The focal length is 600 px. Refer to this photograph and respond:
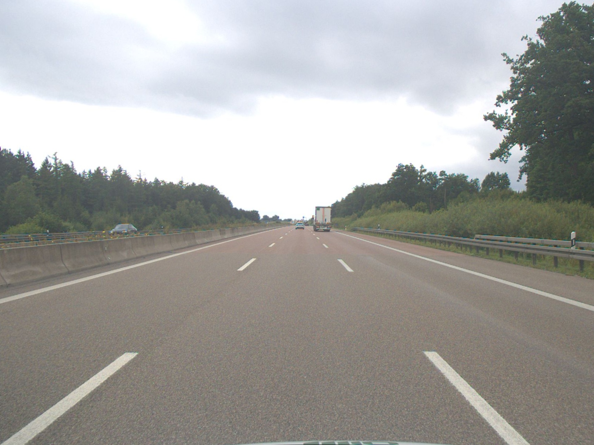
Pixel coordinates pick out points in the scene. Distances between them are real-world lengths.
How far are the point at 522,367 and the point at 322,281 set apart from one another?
9455mm

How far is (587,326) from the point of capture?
351 inches

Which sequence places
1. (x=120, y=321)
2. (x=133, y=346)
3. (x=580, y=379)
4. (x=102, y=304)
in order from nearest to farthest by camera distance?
(x=580, y=379) < (x=133, y=346) < (x=120, y=321) < (x=102, y=304)

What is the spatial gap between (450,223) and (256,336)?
1575 inches

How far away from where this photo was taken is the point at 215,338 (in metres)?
8.01

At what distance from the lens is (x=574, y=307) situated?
11.0 meters

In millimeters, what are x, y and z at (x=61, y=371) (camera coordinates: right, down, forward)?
(-2355, 1419, 6096)

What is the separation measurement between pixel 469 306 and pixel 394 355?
465 cm

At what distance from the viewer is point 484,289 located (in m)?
13.9

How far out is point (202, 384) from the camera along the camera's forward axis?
5.72m

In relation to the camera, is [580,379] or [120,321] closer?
[580,379]

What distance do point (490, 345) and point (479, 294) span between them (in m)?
5.64

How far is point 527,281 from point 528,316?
6410 millimetres

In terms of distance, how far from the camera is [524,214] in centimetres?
3651

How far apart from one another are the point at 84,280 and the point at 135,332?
7.82 meters

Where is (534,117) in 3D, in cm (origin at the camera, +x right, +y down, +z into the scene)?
(1994, -839, 4960)

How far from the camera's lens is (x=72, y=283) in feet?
48.5

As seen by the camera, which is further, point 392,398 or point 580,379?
point 580,379

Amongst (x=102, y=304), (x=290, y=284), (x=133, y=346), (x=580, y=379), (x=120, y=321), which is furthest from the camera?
(x=290, y=284)

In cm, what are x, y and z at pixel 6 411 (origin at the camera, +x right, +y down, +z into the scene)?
(-236, 147, 497)

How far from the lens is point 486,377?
6.01m

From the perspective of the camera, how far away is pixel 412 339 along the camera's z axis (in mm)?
7866

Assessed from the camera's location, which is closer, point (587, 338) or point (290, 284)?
point (587, 338)
